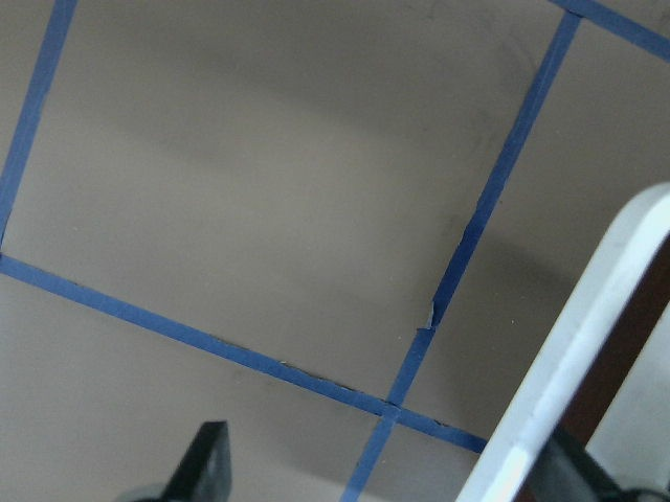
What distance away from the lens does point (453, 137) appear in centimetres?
26.0

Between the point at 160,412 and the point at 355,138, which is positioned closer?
the point at 355,138

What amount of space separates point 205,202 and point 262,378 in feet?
0.344

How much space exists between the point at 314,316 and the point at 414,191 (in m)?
0.089

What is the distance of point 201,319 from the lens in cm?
27.1

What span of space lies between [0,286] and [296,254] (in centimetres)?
16.2

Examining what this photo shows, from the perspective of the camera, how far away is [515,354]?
0.283 m

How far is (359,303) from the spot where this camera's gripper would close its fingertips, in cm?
11.7

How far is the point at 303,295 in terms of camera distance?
0.271m

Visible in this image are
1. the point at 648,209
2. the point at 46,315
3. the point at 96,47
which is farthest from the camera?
the point at 46,315

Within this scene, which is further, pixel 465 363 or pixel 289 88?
pixel 465 363

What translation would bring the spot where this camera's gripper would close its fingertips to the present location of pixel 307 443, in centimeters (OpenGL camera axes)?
(-3.1, -5.7, -12.8)

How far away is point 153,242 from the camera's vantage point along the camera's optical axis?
0.861 feet

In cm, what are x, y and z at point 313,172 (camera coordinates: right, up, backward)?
(-1.5, 4.1, -25.9)

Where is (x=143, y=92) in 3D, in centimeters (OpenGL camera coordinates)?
(-10.1, 8.0, -24.9)

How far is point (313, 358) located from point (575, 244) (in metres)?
0.162

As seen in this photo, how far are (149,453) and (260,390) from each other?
0.251 feet

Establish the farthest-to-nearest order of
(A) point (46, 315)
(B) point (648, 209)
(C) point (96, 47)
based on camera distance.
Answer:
(A) point (46, 315) → (C) point (96, 47) → (B) point (648, 209)

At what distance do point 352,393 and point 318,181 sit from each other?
0.409 ft

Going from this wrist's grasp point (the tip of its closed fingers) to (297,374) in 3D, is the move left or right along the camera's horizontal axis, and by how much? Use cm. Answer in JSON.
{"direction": "left", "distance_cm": 3.6}

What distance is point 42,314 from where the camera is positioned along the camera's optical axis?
0.875ft

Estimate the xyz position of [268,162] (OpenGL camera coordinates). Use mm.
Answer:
(-39, 46, -258)

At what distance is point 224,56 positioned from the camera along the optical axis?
0.812 feet

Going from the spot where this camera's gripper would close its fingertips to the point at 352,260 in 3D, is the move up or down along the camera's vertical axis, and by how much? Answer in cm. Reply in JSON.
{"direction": "up", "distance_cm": 5.3}

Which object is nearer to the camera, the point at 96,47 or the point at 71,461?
the point at 96,47

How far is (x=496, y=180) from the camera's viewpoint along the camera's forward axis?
265 millimetres

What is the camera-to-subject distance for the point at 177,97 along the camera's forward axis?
0.820 ft
